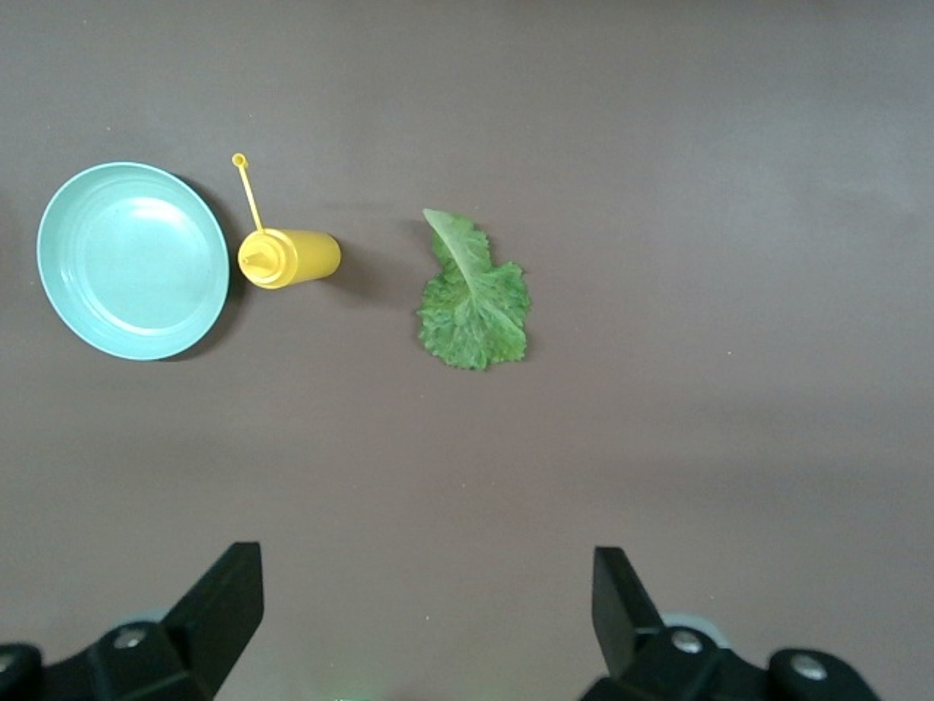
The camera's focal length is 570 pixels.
If the yellow squeeze bottle at 278,259 and the green lettuce leaf were both pushed rightward across the camera's view, which of the yellow squeeze bottle at 278,259 or the green lettuce leaf would be in the lead? Answer in JSON.
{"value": "the green lettuce leaf"}
Suppose the green lettuce leaf and the yellow squeeze bottle at 278,259 swapped positions. From the camera's view, which side of the yellow squeeze bottle at 278,259 would the green lettuce leaf sit on, right or left? Answer in JSON.
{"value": "left"}
